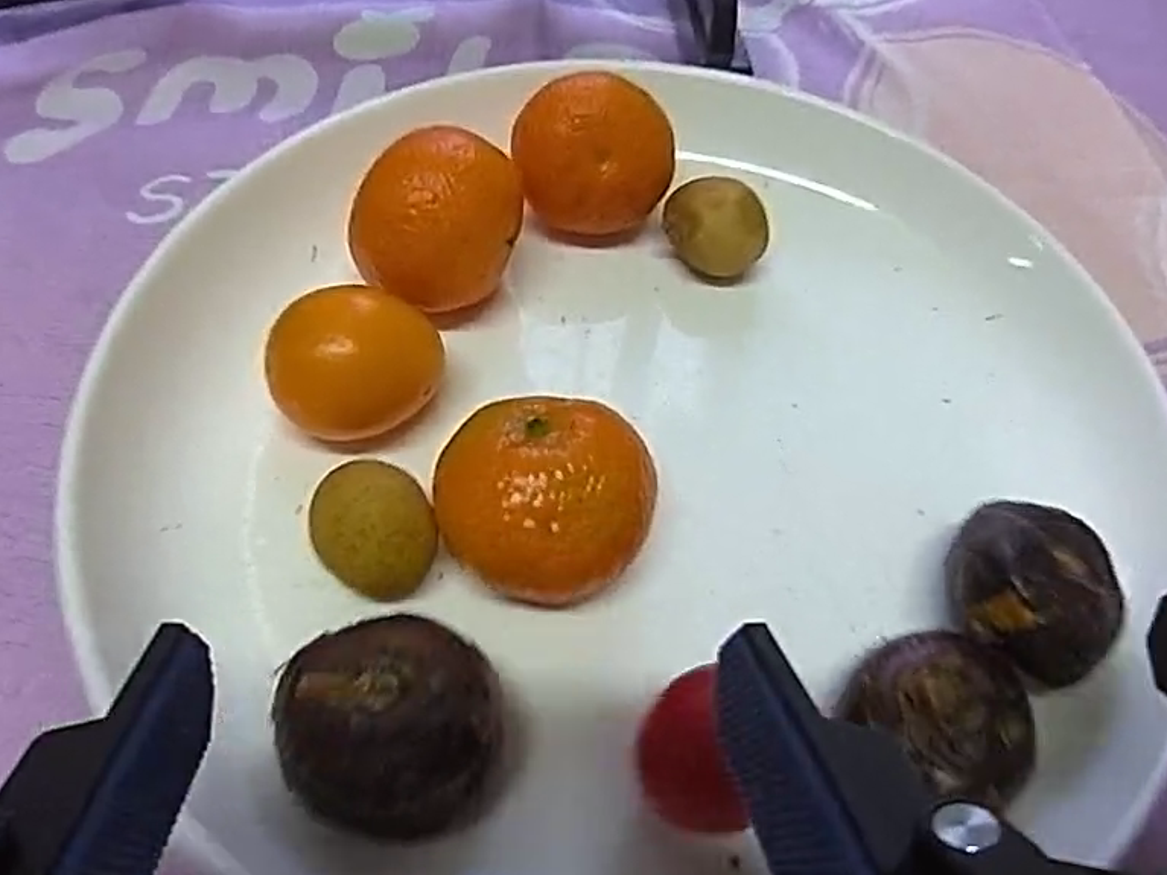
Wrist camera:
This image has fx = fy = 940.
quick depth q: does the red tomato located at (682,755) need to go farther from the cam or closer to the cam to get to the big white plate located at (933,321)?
farther
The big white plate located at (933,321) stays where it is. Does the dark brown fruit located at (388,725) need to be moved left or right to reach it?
right
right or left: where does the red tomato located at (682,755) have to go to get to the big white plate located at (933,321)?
right
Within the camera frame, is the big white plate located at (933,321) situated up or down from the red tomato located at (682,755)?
up
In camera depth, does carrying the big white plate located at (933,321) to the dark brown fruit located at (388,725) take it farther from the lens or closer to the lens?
closer
